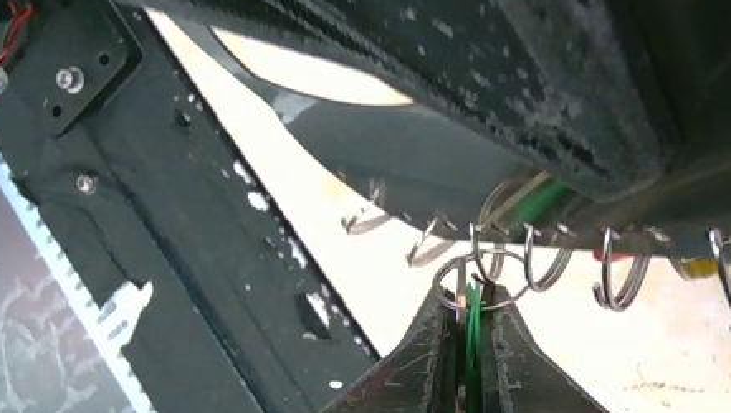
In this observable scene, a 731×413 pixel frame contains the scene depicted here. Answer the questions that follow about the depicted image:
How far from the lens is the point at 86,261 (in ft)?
1.325

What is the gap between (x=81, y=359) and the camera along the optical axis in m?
0.407

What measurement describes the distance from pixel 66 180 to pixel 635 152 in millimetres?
394

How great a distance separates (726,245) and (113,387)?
0.376 metres

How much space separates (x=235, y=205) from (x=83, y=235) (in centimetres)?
9.3

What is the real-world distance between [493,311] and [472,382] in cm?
3.2

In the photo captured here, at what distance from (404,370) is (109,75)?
0.332 meters

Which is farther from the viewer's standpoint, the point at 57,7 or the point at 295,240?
the point at 57,7

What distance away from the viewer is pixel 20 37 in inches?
16.31

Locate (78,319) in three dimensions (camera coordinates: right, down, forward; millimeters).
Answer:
(-147, 59, 407)

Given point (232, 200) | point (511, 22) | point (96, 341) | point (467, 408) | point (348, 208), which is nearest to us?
point (511, 22)

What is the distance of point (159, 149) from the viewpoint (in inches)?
15.14

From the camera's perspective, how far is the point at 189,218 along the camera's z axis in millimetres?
377

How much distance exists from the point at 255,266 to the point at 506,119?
1.005 feet

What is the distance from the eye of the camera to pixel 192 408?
375 millimetres

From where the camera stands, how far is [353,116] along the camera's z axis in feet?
0.411

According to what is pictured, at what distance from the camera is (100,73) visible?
0.391m

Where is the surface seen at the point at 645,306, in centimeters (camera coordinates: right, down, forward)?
(11.4, 4.1, 27.7)

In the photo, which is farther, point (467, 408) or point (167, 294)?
point (167, 294)

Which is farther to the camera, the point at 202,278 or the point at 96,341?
the point at 96,341

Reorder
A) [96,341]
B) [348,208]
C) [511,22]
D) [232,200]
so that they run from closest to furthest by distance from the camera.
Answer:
[511,22] → [348,208] → [232,200] → [96,341]

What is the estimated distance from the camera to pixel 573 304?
0.291m

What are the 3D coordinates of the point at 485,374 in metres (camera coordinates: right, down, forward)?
(0.016, 0.022, 0.094)
